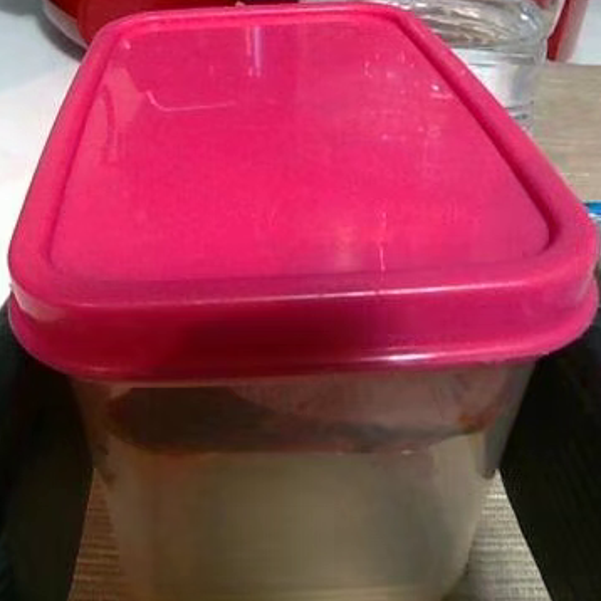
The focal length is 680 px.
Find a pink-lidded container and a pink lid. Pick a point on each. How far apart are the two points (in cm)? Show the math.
Pink-lidded container: pixel (299, 259), depth ≈ 6.4 cm
Pink lid: pixel (277, 188), depth ≈ 7.6 cm
Gap in the image plane ≈ 0.7 cm
Depth gap = 7.6 − 6.4 = 1.2 cm
Straight-line distance = √(gap in the image plane² + depth gap²) = √(0.7² + 1.2²) = 1.4 cm
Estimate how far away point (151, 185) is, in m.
0.078
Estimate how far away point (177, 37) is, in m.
0.116
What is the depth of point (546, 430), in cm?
7.2
